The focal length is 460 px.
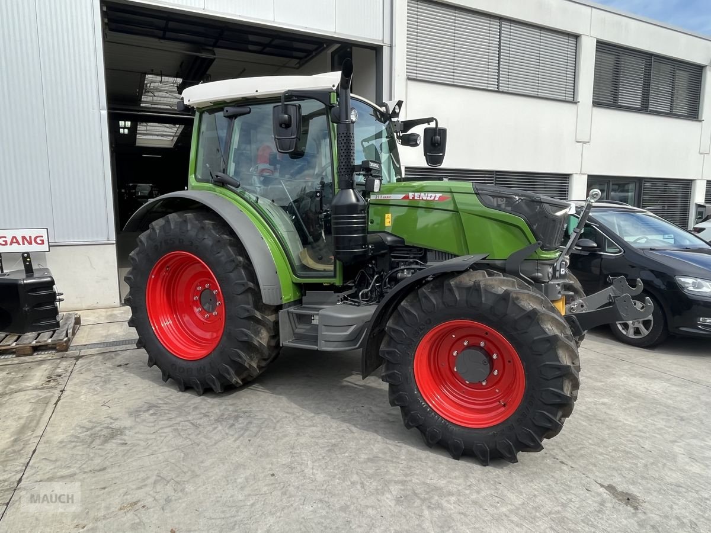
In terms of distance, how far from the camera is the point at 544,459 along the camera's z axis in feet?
9.10

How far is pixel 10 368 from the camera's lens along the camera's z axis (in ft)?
13.8

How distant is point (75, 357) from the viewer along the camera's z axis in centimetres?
459

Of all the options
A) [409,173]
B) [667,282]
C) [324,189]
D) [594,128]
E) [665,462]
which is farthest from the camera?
[594,128]

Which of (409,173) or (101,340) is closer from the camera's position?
(101,340)

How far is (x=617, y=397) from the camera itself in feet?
12.3

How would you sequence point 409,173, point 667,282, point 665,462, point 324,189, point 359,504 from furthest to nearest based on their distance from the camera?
point 409,173
point 667,282
point 324,189
point 665,462
point 359,504

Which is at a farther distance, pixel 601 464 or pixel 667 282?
pixel 667 282

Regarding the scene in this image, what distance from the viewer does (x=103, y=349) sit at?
4.82m

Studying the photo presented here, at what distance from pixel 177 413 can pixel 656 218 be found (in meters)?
6.22

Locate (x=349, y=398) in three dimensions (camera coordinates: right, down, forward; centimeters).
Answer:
(-4, 103, 362)

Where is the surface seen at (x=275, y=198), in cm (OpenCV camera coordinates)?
(-64, -55, 373)

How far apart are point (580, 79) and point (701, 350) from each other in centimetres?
756

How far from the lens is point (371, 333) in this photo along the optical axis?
9.73 feet

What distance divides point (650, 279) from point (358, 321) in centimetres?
370

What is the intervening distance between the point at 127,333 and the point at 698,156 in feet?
48.6

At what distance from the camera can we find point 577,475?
2619 millimetres

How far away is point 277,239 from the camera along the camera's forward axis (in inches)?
142

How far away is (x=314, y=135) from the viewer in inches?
137

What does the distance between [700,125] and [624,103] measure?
10.1ft

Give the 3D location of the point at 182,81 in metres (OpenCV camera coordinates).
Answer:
(-4.56, -4.89, 12.24)

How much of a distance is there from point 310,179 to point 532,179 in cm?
824

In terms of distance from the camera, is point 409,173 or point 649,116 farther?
point 649,116
